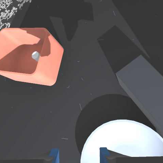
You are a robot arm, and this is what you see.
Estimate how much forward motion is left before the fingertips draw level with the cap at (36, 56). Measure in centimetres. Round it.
Looks like 17 cm.

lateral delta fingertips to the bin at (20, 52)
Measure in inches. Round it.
From here, 5 in to the left.

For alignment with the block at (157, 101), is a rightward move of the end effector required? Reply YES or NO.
YES.

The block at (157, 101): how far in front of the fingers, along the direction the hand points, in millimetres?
Around 60 mm to go.

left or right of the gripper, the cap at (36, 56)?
left

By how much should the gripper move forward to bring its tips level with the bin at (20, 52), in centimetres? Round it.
23 cm in the pointing direction.

